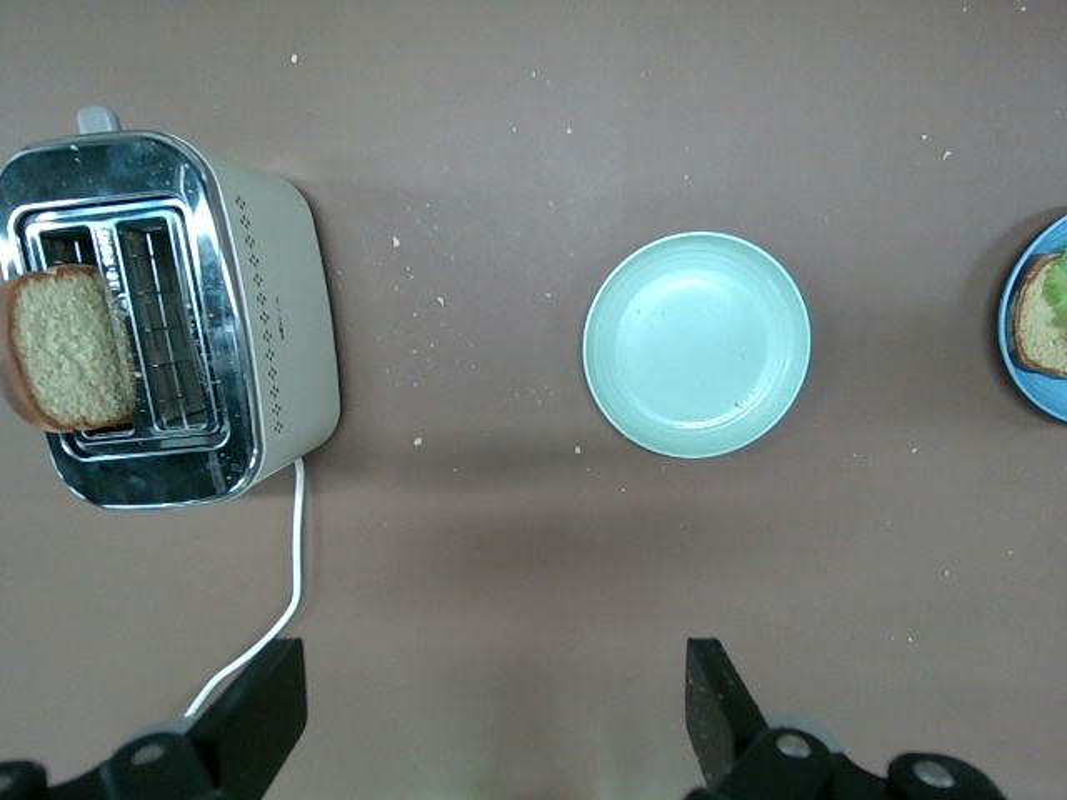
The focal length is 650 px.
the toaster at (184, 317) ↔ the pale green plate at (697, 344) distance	41.0 cm
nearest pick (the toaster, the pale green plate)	the toaster
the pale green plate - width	19.8 cm
